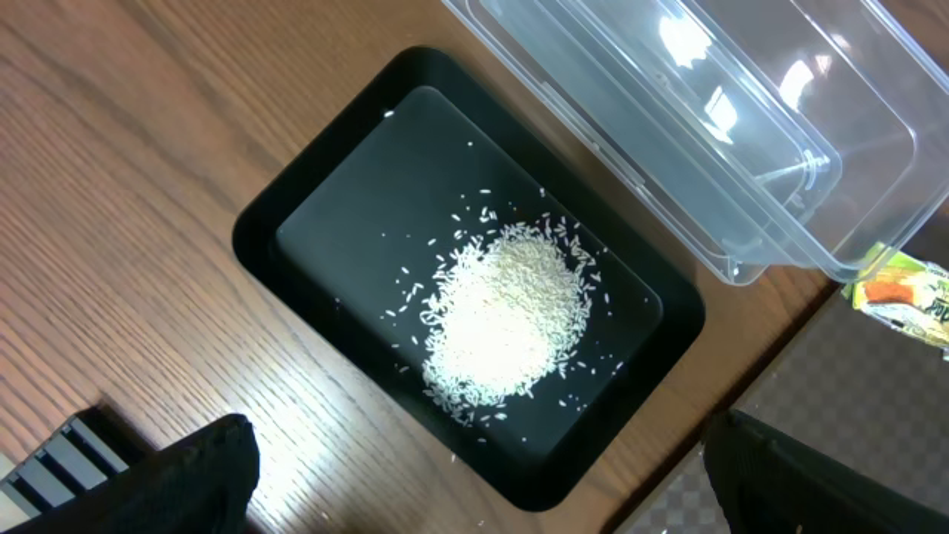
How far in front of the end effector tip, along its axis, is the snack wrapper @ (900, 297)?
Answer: 243 millimetres.
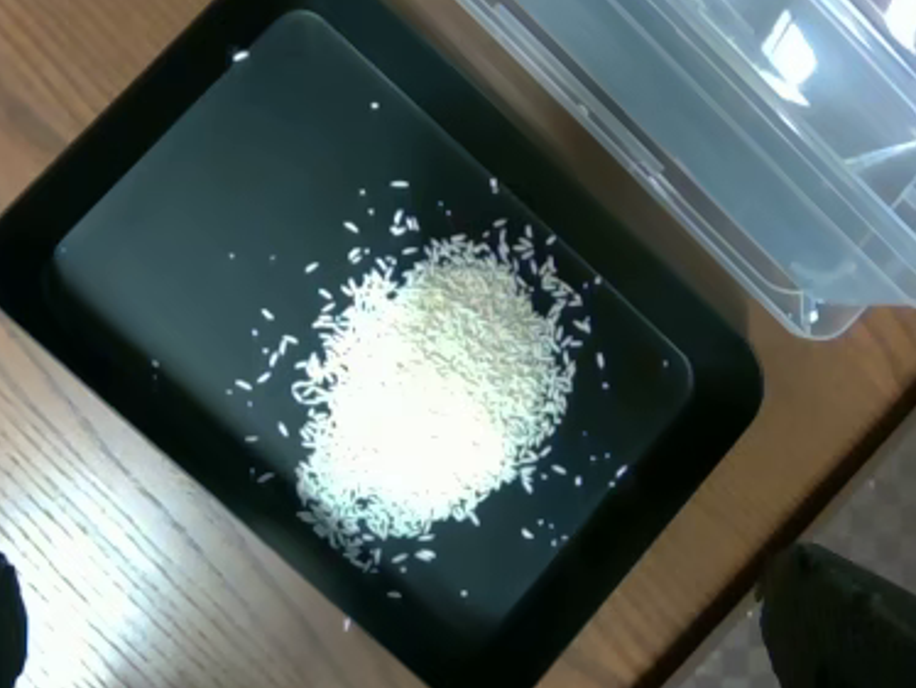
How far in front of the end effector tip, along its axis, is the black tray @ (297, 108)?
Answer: 281 millimetres.
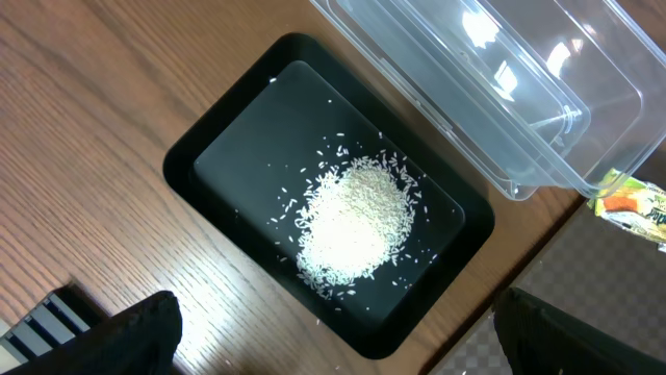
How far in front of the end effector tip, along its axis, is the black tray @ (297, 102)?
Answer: 281 millimetres.
